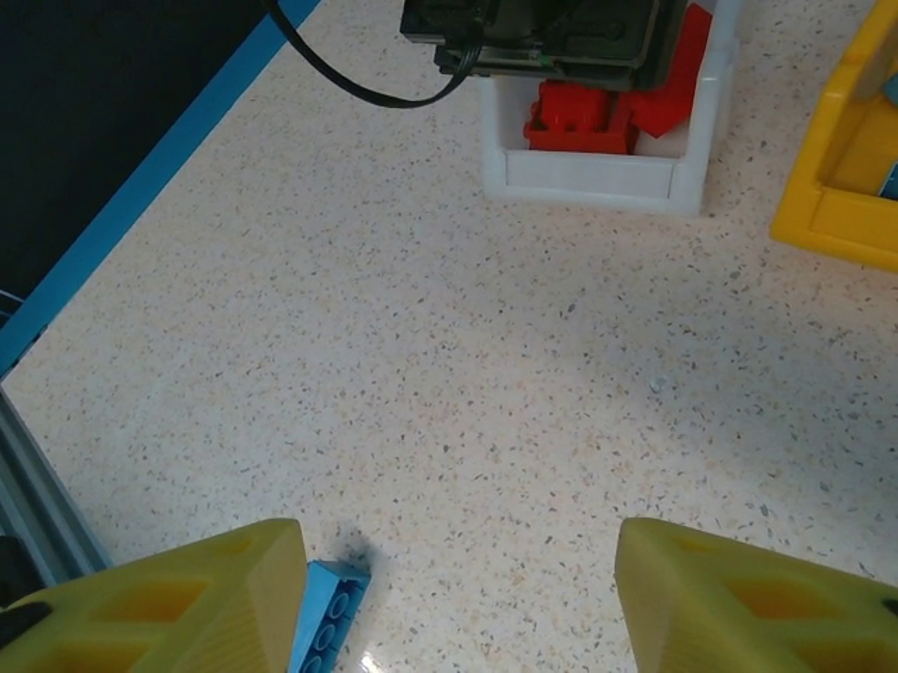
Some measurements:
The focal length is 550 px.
Lateral offset, tool tip to the yellow bin at x=831, y=213? Reply in plain English.
Answer:
I need to move sideways to line up with the yellow bin at x=831, y=213, and the move is 6.5 inches right.
Is the blue brick at x=334, y=585 beyond where the jaws end up after a 8 inches advance along their pointing direction? Answer yes or no.
Answer:
no
How far must the jaws travel forward to reach the level of the yellow bin at x=831, y=213? Reply in plain English.
Answer:
Projected onto the approach axis, the distance from the fingertips to the yellow bin at x=831, y=213 comes to 6.8 inches.
For alignment with the yellow bin at x=831, y=213, how much vertical motion in the tool frame does the gripper need? Reply in plain English.
Answer:
In the wrist camera image, the vertical offset of the yellow bin at x=831, y=213 from the gripper's pointing line is 0.7 inches up.
Should you shift left or right to be lined up with the blue brick at x=334, y=585? Reply in plain English.
Answer:
To center on the blue brick at x=334, y=585, the arm must translate left.
